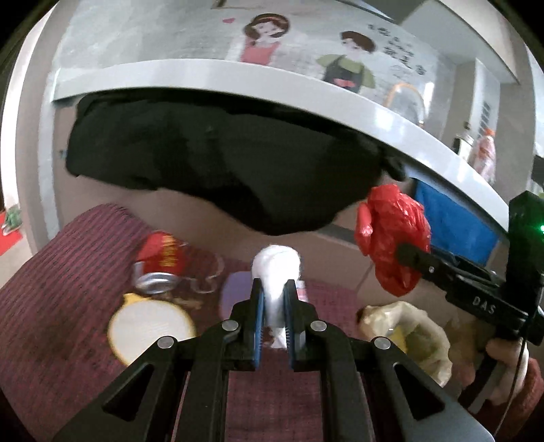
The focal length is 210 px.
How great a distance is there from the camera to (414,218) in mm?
145

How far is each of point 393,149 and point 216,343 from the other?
32.5 cm

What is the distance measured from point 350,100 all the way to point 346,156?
8.7cm

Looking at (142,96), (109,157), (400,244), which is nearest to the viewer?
(400,244)

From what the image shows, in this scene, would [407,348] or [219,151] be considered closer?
[219,151]

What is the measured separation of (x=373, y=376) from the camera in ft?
0.166

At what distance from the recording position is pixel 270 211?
0.273 m

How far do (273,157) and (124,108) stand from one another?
0.307 metres

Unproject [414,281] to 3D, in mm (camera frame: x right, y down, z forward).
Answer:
(129, 46, 155)

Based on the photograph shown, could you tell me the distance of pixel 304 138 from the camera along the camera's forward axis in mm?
267

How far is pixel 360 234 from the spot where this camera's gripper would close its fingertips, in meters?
0.080

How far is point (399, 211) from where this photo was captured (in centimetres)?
14.8

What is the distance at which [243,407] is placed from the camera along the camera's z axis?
0.163 m

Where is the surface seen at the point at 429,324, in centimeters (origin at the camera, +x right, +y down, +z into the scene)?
(36.2, 21.8, 34.5)

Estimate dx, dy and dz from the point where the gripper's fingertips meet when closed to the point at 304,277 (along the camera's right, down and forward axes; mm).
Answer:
(62, 58, 265)

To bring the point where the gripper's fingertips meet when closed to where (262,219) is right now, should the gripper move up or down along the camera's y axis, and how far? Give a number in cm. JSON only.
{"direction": "up", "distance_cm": 4.9}

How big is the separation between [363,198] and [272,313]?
20.6cm

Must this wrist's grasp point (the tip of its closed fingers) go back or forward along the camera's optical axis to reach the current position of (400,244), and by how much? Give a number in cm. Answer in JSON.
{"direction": "forward", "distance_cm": 2.5}

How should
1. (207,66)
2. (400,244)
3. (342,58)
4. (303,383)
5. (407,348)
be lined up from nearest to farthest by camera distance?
(400,244), (303,383), (207,66), (407,348), (342,58)

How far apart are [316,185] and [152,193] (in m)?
0.308

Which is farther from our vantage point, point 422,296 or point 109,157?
point 422,296

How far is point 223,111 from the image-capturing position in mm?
273

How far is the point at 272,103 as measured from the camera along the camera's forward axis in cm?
25.6

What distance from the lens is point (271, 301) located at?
0.109 meters

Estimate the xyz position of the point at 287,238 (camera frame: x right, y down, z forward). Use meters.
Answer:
(0.026, 0.015, 0.368)

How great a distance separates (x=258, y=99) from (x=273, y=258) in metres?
0.241
